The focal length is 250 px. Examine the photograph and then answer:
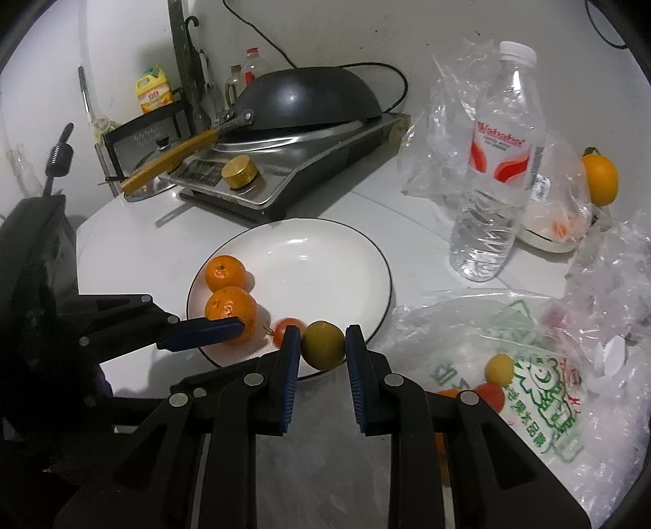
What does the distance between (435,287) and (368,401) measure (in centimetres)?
18.2

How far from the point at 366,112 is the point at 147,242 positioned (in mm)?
431

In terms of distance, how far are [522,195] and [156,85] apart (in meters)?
1.130

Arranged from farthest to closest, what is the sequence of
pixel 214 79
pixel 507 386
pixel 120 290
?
pixel 214 79 > pixel 120 290 > pixel 507 386

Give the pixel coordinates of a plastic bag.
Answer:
[529,366]

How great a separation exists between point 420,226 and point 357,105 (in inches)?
9.44

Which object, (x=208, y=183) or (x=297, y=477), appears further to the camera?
(x=208, y=183)

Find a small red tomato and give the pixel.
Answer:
(282,327)

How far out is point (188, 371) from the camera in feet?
0.600

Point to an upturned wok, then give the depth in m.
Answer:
(309, 97), 0.332 m

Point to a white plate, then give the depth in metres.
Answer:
(317, 260), 0.253 metres

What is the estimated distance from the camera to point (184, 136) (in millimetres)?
909

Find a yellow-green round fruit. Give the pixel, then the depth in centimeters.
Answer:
[323, 345], 11.7 centimeters

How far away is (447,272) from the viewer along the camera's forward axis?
0.778ft

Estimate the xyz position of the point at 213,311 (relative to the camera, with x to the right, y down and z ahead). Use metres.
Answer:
(-0.081, 0.034, 0.172)

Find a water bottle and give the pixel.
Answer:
[496,162]

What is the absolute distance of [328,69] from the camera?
1.131ft

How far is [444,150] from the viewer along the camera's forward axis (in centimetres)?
23.9

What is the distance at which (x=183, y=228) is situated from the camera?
1.143 ft

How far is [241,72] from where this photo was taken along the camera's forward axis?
0.497 meters

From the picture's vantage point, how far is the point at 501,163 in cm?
14.2

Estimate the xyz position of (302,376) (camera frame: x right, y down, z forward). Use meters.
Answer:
(-0.012, 0.069, 0.146)

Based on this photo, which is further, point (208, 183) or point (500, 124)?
point (208, 183)
